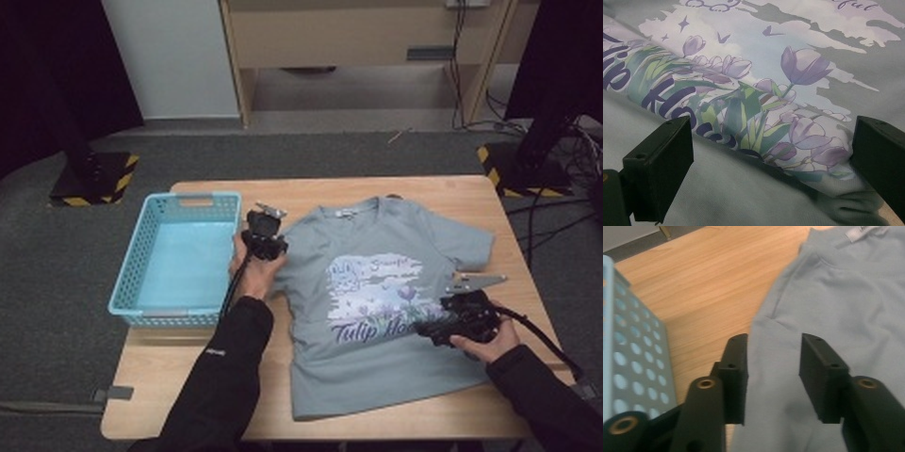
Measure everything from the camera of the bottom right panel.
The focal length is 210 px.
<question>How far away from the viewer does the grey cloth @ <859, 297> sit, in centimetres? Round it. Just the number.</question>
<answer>19</answer>
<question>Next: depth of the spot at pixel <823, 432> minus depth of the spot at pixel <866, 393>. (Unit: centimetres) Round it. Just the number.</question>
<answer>8</answer>
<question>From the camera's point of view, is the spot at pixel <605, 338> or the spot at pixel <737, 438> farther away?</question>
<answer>spot at pixel <737, 438></answer>
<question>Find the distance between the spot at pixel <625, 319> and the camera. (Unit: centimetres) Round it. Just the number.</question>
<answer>14</answer>
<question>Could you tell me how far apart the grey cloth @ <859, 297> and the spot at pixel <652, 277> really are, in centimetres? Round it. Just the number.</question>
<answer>23</answer>
